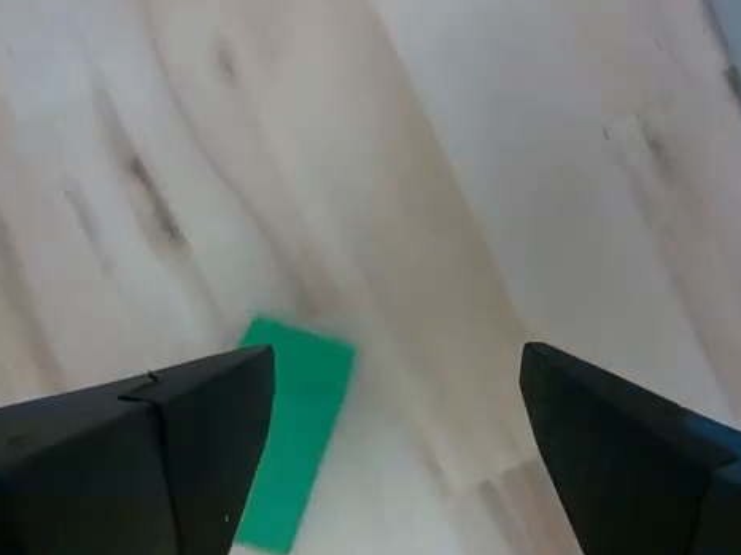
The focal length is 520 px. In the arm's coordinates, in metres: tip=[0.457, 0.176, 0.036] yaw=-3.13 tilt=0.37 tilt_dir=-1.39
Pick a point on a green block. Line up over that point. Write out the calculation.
Green block: pixel (312, 355)
Spot straight below the gripper: (396, 347)
Offset right in the picture ≈ -0.024 m
Offset up in the picture ≈ -0.002 m
Picture right, in the arm's axes = (cos(yaw), sin(yaw)) = (cos(-3.13), sin(-3.13)) = (-1.000, -0.012)
Picture up, in the arm's axes = (-sin(yaw), cos(yaw)) = (0.012, -1.000)
Move = offset right × picture right + offset up × picture up = -0.024 × (-1.000, -0.012) + (-0.002) × (0.012, -1.000) = (0.024, 0.002) m
New position = tip + move = (0.457, 0.176) + (0.024, 0.002) = (0.481, 0.178) m
Distance to move = √(0.024² + 0.002²) = 0.024 m
Lined up already (within 0.02 m)? 0.024 ≥ 0.02, so no
